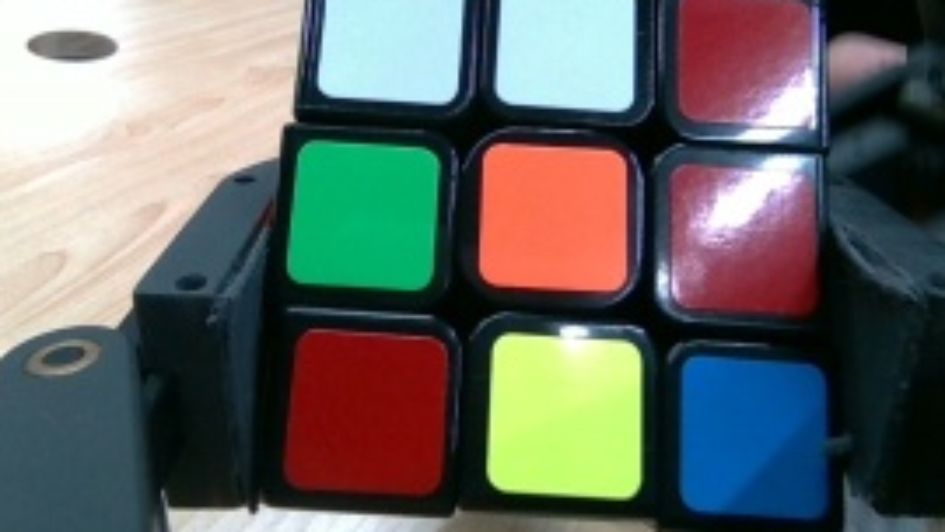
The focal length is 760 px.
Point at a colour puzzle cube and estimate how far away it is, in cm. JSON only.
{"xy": [547, 355], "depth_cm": 8.1}
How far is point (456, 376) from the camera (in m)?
0.081
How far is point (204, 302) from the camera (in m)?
0.070
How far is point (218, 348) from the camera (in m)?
0.071
